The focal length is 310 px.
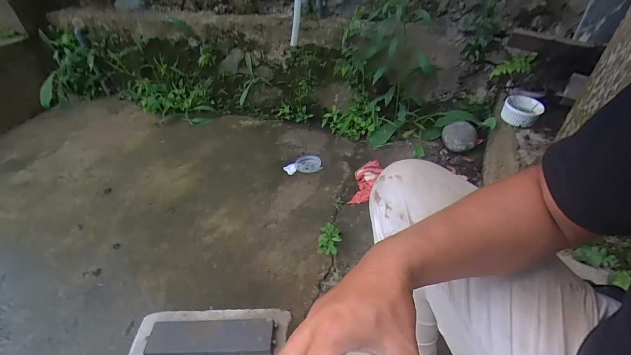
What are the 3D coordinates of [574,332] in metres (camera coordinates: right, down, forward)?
(0.282, 0.168, 0.337)

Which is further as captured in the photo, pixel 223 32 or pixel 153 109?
pixel 153 109

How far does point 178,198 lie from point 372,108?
72.9cm

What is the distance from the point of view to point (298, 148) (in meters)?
1.158

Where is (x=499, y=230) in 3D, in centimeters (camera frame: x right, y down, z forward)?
(18.3, 5.3, 31.0)

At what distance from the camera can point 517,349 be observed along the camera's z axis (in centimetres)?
34.0

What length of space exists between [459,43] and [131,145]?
1252 mm

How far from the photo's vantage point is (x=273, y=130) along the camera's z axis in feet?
4.158

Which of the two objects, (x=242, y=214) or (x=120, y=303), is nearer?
(x=120, y=303)

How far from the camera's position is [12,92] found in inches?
51.54

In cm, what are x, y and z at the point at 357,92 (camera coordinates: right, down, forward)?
(14.8, -30.2, 110.4)

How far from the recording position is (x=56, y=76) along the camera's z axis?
1409 millimetres

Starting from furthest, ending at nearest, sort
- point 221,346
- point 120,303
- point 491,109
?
point 491,109
point 120,303
point 221,346

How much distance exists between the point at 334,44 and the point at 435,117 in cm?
45.7

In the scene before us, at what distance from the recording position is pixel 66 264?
33.39 inches

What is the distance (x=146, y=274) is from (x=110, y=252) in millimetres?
151

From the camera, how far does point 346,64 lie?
1100 mm

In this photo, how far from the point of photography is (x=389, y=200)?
43.4cm

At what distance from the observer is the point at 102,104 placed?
1.475 metres

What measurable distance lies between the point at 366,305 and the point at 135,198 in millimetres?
988

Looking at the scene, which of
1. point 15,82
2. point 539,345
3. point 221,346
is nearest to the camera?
point 539,345

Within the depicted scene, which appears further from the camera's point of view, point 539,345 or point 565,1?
point 565,1

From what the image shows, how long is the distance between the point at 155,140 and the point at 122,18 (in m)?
0.533
